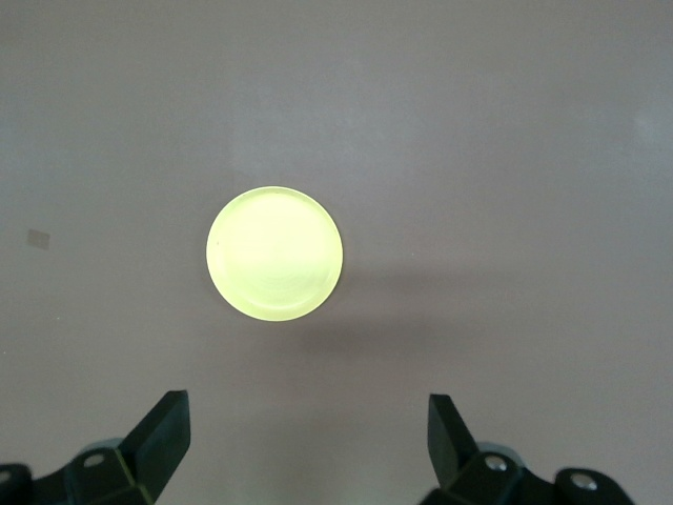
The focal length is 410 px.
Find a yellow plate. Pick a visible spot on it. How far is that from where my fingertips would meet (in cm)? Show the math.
Where the fingertips would meet: at (312, 402), depth ≈ 16.4 cm
Yellow plate: at (274, 251), depth ≈ 57.1 cm
Forward = object depth - fingertip depth = 57.1 - 16.4 = 40.7 cm
Right of the fingertips ≈ -7.9 cm
Down from the fingertips ≈ -6.3 cm
Straight-line distance = √(forward² + right² + down²) = √(40.7² + (-7.9)² + (-6.3)²) = 41.9 cm
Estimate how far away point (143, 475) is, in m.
0.116
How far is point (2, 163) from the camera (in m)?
0.560
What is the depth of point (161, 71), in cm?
54.4
